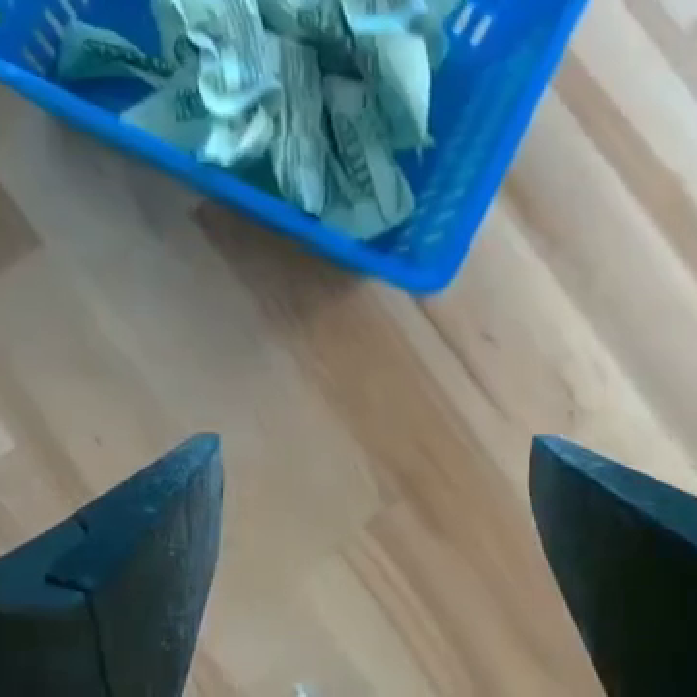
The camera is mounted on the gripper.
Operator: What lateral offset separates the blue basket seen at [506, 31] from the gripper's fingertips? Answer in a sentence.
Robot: The arm's lateral step to align the jaws with the blue basket is 4.7 cm to the right.
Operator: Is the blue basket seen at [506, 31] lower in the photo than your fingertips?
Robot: No.
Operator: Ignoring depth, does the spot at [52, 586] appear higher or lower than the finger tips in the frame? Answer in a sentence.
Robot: In the frame, the spot at [52, 586] appears lower than the finger tips.
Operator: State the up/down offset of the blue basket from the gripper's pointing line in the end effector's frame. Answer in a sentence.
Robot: In end-effector coordinates, the vertical delta from the gripper's pointing axis to the blue basket is 8.1 cm up.
